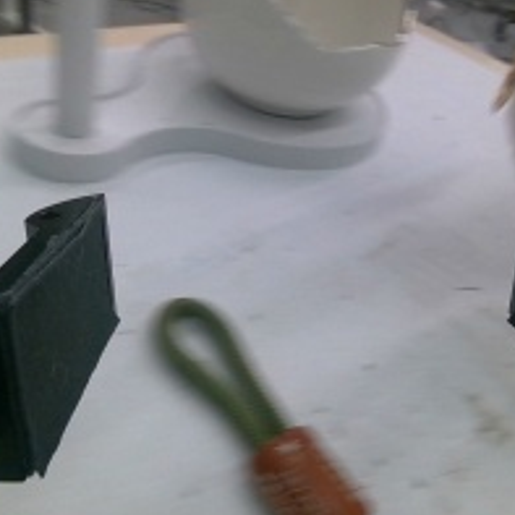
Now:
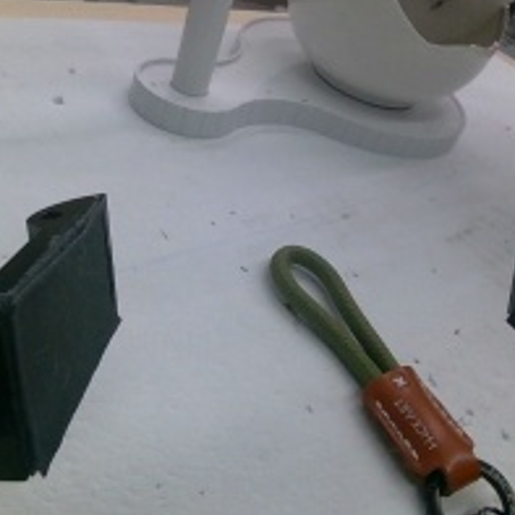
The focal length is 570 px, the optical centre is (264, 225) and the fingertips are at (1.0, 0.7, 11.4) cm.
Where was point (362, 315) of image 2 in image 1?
[258, 368]
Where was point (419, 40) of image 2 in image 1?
[314, 47]
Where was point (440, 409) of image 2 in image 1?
[332, 473]
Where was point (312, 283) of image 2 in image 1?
[204, 338]
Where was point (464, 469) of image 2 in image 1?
out of view
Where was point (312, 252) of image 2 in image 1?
[204, 301]
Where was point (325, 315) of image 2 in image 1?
[216, 376]
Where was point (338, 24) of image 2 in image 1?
[230, 39]
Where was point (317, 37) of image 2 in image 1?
[214, 54]
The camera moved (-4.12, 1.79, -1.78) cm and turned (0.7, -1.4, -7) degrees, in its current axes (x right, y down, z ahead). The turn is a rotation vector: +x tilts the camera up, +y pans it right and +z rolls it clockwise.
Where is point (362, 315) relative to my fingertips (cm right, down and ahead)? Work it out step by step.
Match in image 1: (258, 368)
Lens distortion: small
With the camera's turn undone = (258, 368) rotated by (-0.7, 1.4, 7) degrees = (254, 374)
Shift in x = 254 − 362 = -108 px
Pixels from centre = 254 − 264 = -10 px
Depth = (focal length × move right − pixels from centre × move ahead) / shift = (570 × (-4.12) − (-10) × (-1.78)) / (-108) = (-2348.4 − 17.8) / (-108) = -2366.2 / (-108) = 21.9 cm
Right of the camera = (x − centre x) × depth / focal length = (362 − 264) × 21.9 / 570 = 3.8 cm
Down from the camera = (y − centre y) × depth / focal length = (315 − 225) × 21.9 / 570 = 3.5 cm
From the fingertips = (right, down, depth) − fingertips = (3.8, 3.5, 21.9) − (1.0, 0.7, 11.4) = (2.8, 2.8, 10.5) cm
Between the fingers? no
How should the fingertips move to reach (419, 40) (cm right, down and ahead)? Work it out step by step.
Match in image 1: (314, 47)
Lens distortion: small
With the camera's turn undone = (314, 47) rotated by (-0.7, 1.4, 7) degrees = (349, 62)
Shift in x = 349 − 419 = -70 px
Pixels from centre = 349 − 264 = 85 px
Depth = (focal length × move right − pixels from centre × move ahead) / shift = (570 × (-4.12) − 85 × (-1.78)) / (-70) = (-2348.4 − (-151.3)) / (-70) = -2197.1 / (-70) = 31.4 cm
Right of the camera = (x − centre x) × depth / focal length = (419 − 264) × 31.4 / 570 = 8.5 cm
Down from the camera = (y − centre y) × depth / focal length = (40 − 225) × 31.4 / 570 = -10.2 cm
From the fingertips = (right, down, depth) − fingertips = (8.5, -10.2, 31.4) − (1.0, 0.7, 11.4) = (7.5, -10.9, 20.0) cm
Between the fingers? no
